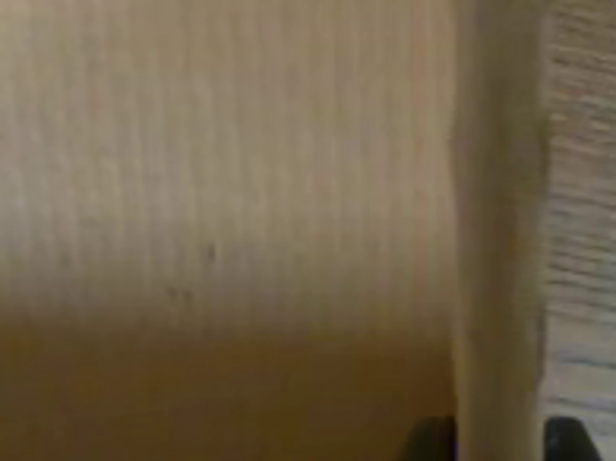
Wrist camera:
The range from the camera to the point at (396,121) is 6.1 inches.
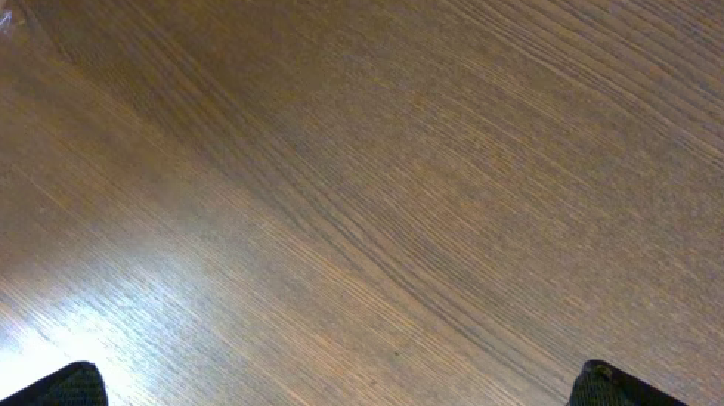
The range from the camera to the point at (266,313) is 13.2 inches.
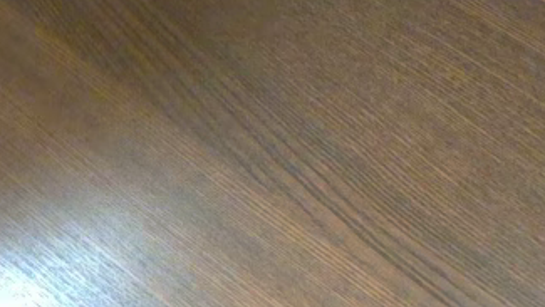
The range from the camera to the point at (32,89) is 14.7 inches.
